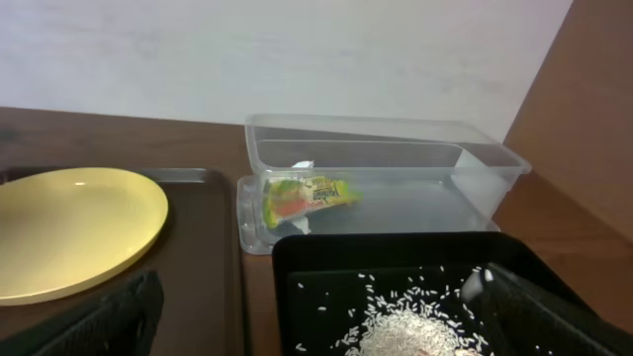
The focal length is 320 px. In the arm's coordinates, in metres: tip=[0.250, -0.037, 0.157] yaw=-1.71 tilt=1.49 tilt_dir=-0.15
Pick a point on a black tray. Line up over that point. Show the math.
Black tray: at (317, 261)
Where the gripper would land: below the picture
Error right in the picture ≈ 0.020 m
Error up in the picture ≈ 0.168 m
Picture right, in the arm's axes = (cos(yaw), sin(yaw)) = (cos(-1.71), sin(-1.71)) = (-0.139, -0.990)
Picture up, in the arm's axes = (-sin(yaw), cos(yaw)) = (0.990, -0.139)
Move = error right × picture right + error up × picture up = 0.020 × (-0.139, -0.990) + 0.168 × (0.990, -0.139) = (0.164, -0.043) m
Goal = tip + move = (0.250, -0.037) + (0.164, -0.043) = (0.414, -0.080) m
Length of the move = √(0.164² + (-0.043)²) = 0.170 m
Lined up before the move (within 0.02 m)? 0.170 ≥ 0.02, so no
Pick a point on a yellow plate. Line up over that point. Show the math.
Yellow plate: at (84, 214)
Where the gripper would land: below the picture
Error right in the picture ≈ -0.229 m
Error up in the picture ≈ 0.207 m
Picture right, in the arm's axes = (cos(yaw), sin(yaw)) = (cos(-1.71), sin(-1.71)) = (-0.139, -0.990)
Picture up, in the arm's axes = (-sin(yaw), cos(yaw)) = (0.990, -0.139)
Move = error right × picture right + error up × picture up = -0.229 × (-0.139, -0.990) + 0.207 × (0.990, -0.139) = (0.237, 0.198) m
Goal = tip + move = (0.250, -0.037) + (0.237, 0.198) = (0.487, 0.161) m
Length of the move = √(0.237² + 0.198²) = 0.309 m
Lined up before the move (within 0.02 m)? 0.309 ≥ 0.02, so no
